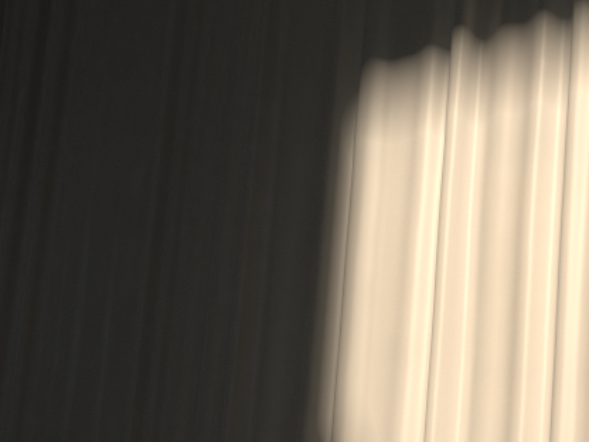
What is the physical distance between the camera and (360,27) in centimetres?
725

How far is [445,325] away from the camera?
612 cm

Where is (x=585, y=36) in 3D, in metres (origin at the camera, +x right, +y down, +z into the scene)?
(1.35, -0.83, 6.20)

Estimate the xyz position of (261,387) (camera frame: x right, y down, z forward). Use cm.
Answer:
(-18, 89, 676)

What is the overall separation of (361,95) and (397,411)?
1.77m

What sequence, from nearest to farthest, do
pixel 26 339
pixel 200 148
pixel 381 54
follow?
1. pixel 381 54
2. pixel 200 148
3. pixel 26 339

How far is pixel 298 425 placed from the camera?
257 inches

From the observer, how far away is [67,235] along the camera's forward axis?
836 cm

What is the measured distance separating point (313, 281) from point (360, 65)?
1.24m

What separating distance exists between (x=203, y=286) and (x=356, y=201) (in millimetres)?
1179

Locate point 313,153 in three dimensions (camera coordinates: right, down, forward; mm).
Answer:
(103, -358, 7138)

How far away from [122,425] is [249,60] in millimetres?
2295

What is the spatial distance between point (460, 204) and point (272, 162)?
4.69ft

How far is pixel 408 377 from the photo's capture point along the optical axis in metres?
6.22

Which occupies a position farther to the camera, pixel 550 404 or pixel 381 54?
pixel 381 54

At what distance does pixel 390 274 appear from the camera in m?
6.52

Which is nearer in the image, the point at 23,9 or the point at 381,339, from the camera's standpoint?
the point at 381,339

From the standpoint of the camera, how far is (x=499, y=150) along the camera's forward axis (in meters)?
6.31

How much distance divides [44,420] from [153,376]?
1075mm

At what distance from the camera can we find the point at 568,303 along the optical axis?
5761mm

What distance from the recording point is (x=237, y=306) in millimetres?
7067

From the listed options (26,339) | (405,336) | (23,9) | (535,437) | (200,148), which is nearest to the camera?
(535,437)
